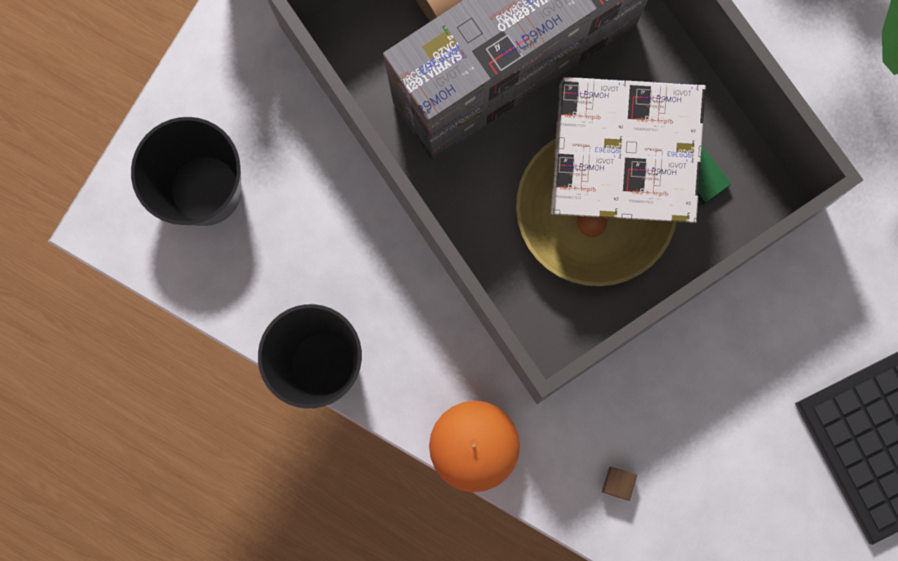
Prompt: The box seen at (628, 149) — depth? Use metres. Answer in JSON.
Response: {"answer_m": 1.075}

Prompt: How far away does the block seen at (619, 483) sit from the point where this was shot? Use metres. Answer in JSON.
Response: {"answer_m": 1.138}

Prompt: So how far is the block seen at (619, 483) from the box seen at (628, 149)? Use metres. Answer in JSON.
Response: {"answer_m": 0.276}

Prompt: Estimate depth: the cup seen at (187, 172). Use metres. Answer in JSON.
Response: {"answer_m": 1.202}

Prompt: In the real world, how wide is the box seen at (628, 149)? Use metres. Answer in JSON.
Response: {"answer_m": 0.112}

